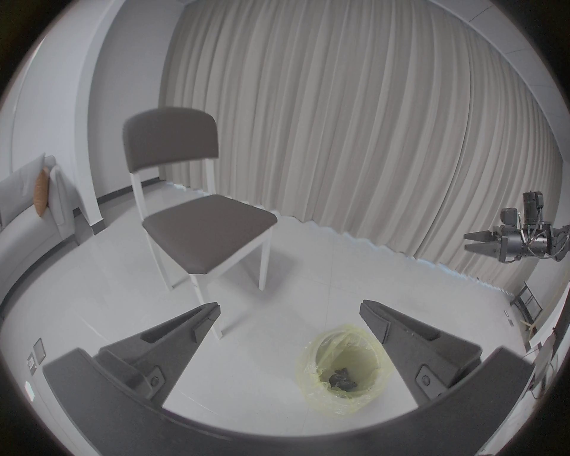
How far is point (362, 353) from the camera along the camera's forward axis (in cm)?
46.2
